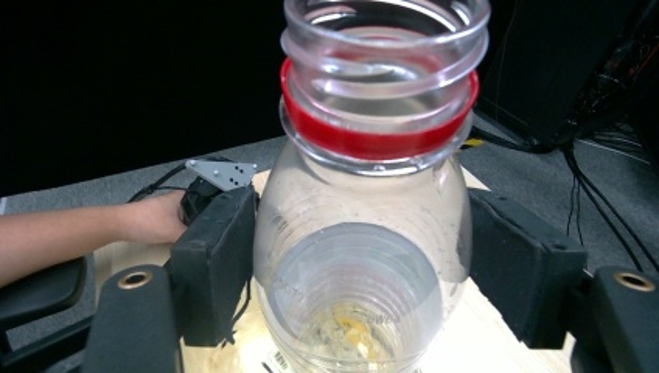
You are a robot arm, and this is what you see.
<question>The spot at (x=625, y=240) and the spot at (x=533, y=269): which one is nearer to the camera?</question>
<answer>It's the spot at (x=533, y=269).</answer>
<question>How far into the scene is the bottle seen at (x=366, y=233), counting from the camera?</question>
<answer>Roughly 0.2 ft.</answer>
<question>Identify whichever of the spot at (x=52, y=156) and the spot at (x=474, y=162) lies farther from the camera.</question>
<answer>That's the spot at (x=474, y=162).</answer>
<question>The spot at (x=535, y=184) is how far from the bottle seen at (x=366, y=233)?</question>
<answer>Straight line: 5.6 ft.</answer>
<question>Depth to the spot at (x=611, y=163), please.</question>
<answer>The camera is 5.3 ft from the spot at (x=611, y=163).</answer>
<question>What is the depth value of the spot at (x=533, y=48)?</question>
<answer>5.0 ft from the camera.</answer>
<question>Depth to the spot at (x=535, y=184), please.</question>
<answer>The depth is 4.9 ft.</answer>
